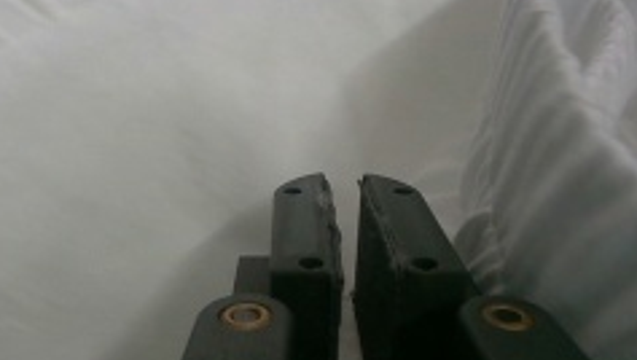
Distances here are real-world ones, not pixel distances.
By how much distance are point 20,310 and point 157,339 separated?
0.113ft

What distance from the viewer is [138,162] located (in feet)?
0.516

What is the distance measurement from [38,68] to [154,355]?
100mm

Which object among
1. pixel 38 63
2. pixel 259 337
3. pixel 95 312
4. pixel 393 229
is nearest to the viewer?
pixel 259 337

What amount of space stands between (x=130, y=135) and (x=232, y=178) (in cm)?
3.1

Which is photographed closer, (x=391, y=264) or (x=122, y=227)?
(x=391, y=264)

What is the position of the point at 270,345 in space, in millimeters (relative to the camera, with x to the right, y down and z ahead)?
(-5, 19, 65)

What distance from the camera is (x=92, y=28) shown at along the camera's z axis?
182mm

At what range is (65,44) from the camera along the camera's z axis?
0.580 feet

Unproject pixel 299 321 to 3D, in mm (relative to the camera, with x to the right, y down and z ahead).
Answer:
(-3, 20, 81)

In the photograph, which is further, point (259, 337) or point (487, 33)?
point (487, 33)

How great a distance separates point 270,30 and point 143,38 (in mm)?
42

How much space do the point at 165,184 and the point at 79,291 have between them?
0.037 m

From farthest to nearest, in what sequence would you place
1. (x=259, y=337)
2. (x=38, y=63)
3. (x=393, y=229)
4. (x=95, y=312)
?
(x=38, y=63)
(x=95, y=312)
(x=393, y=229)
(x=259, y=337)

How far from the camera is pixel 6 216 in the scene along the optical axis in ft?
0.457

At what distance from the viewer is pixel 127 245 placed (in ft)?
0.469

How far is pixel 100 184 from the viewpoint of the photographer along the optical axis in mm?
151

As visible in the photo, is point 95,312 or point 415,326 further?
point 95,312

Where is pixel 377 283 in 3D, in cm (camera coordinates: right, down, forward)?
(0.9, 1.5, 8.7)

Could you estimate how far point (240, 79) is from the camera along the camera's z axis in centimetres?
18.4

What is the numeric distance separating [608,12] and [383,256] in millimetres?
111

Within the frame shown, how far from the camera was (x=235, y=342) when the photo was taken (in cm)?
6.5

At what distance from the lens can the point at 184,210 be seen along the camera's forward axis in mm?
150
